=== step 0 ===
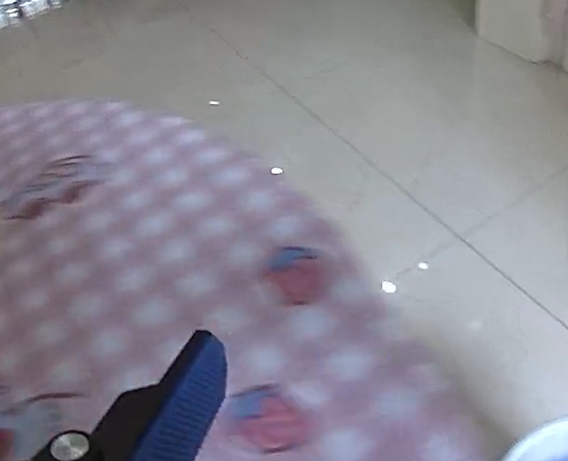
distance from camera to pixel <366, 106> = 4.8 ft
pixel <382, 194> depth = 4.0 ft
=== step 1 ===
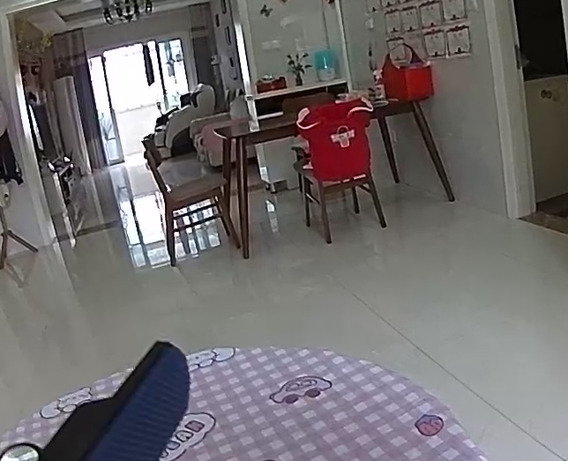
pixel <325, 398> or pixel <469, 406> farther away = pixel <469, 406>
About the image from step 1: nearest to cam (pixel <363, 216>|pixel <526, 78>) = pixel <526, 78>
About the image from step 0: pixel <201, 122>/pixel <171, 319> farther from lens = pixel <201, 122>
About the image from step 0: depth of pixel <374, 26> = 5.9 ft
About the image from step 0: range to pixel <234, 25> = 6.4 ft
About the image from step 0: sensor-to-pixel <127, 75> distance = 5.9 ft
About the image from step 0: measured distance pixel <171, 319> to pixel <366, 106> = 4.4 ft
